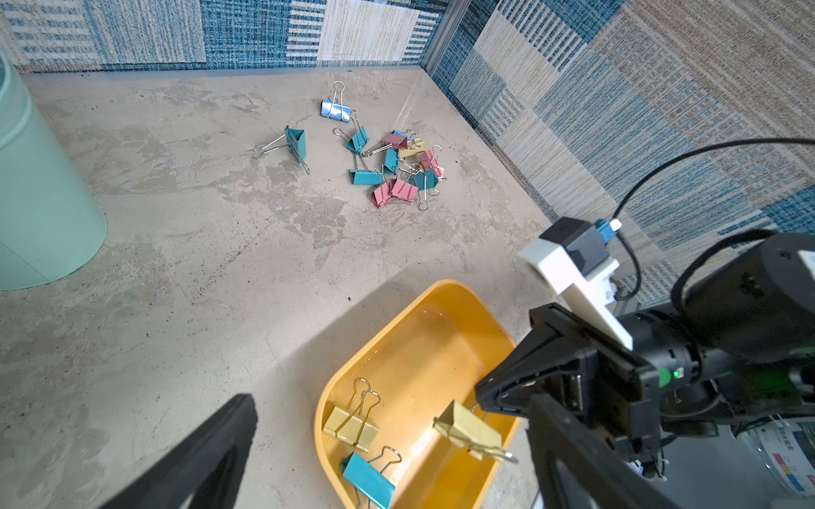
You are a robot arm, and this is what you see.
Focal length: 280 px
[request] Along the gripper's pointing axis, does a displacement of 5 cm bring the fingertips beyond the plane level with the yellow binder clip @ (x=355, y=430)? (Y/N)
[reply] N
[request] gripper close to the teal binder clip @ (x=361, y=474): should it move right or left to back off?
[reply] right
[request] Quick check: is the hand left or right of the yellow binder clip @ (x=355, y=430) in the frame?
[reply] right
